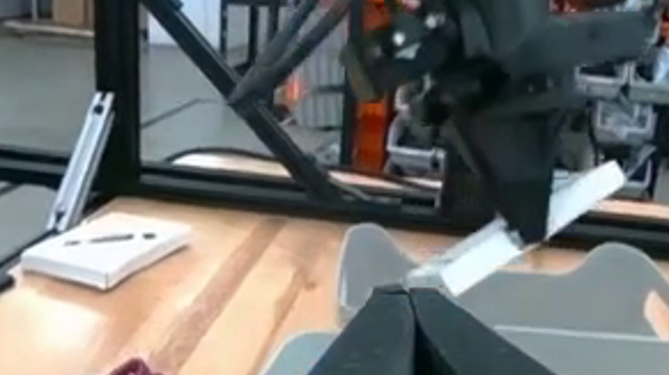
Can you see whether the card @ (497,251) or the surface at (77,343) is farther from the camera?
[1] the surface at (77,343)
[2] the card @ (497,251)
1

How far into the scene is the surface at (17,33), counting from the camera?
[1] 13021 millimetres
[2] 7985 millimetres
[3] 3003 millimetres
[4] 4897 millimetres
4

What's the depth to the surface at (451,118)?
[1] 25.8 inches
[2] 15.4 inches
2

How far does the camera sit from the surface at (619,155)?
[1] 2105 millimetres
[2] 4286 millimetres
1

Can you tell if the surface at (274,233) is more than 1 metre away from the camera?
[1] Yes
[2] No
2

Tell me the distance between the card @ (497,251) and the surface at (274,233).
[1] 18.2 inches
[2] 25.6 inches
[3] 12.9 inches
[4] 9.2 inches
3

